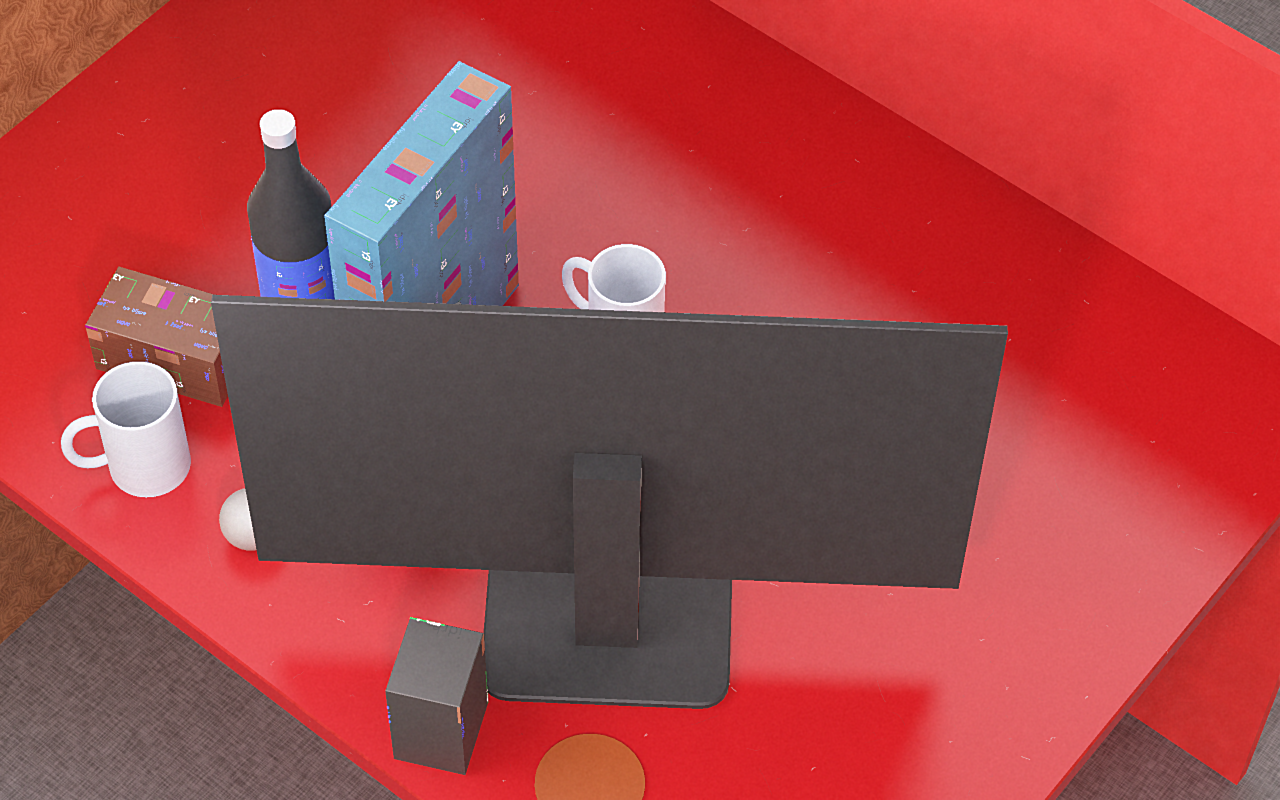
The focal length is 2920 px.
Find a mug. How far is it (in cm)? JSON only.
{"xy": [136, 430], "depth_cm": 260.0}
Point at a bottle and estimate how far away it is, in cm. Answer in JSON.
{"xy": [289, 218], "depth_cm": 261.7}
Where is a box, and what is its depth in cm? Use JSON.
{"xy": [437, 695], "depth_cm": 243.4}
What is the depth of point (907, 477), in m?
2.398
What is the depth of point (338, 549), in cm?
252.6
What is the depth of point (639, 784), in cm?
252.2
